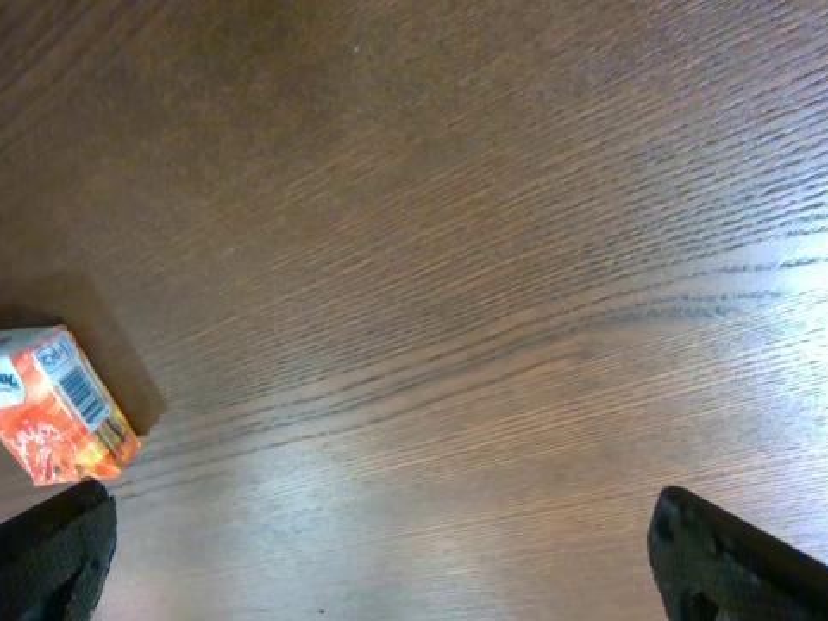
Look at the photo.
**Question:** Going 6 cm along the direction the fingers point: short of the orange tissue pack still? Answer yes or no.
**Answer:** yes

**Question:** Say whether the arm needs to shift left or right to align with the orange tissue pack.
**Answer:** left

